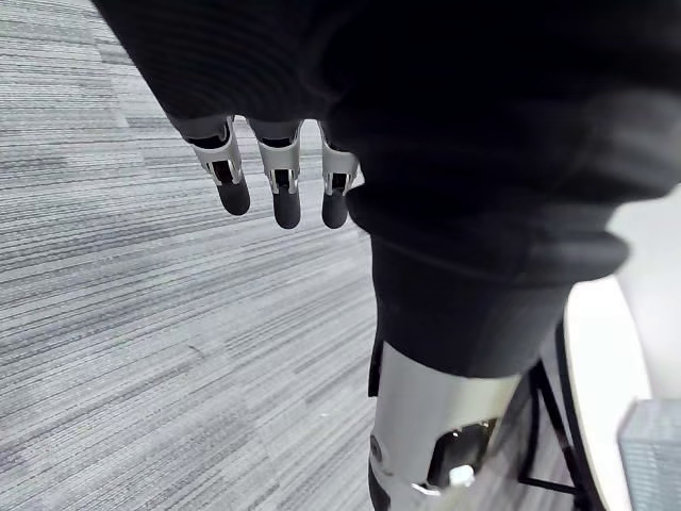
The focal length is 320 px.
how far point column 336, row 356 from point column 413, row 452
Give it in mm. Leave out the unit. 650
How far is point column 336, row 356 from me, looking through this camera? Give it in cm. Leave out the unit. 70.1
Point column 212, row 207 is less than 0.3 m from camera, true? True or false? False.
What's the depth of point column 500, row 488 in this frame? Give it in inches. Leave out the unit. 39.2
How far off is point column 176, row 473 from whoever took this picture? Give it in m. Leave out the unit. 0.480
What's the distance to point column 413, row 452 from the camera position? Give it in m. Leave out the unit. 0.071
